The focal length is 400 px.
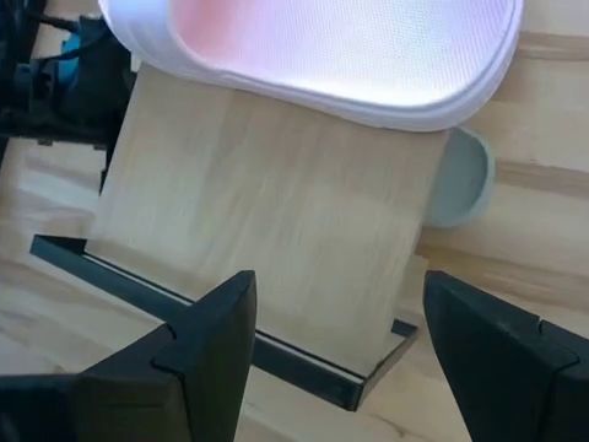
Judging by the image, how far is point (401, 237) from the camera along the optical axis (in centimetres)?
17.8

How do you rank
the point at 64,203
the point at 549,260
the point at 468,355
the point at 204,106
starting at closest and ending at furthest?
the point at 468,355 → the point at 204,106 → the point at 549,260 → the point at 64,203

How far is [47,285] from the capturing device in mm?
488

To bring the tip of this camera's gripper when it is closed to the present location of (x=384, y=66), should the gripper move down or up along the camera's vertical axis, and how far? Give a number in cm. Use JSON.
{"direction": "up", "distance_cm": 8.6}

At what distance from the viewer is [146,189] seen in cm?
24.5

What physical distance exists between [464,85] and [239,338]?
129 mm

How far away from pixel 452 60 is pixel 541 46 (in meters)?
0.202

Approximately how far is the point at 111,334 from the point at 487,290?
0.378m

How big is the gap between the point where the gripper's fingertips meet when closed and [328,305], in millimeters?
83

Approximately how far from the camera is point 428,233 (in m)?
0.316

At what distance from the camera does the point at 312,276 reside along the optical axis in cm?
19.4

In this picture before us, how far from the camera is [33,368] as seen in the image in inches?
18.94

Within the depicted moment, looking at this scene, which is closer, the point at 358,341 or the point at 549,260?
the point at 358,341

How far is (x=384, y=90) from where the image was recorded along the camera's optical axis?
17.0 centimetres

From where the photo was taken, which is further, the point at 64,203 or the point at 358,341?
the point at 64,203

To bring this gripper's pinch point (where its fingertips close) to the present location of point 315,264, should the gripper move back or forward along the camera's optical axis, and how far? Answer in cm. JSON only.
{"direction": "forward", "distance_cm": 8.5}

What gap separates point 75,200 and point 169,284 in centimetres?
32.3

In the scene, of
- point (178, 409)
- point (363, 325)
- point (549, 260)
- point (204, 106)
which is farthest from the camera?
point (549, 260)

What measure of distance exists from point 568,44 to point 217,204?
0.940 feet

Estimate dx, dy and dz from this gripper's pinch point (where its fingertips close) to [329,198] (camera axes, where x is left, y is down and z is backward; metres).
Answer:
(-0.002, -0.029, -0.087)

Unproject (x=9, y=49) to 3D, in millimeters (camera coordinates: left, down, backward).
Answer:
(380, -228, -545)

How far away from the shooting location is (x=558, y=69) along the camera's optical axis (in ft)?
0.954

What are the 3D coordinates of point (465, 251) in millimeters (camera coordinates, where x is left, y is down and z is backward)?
(-132, 23, -303)

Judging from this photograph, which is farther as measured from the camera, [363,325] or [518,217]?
[518,217]

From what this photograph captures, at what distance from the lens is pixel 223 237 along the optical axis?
218 mm

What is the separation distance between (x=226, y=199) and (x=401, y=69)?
11.1 cm

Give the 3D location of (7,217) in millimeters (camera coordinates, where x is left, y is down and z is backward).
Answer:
(372, -4, -533)
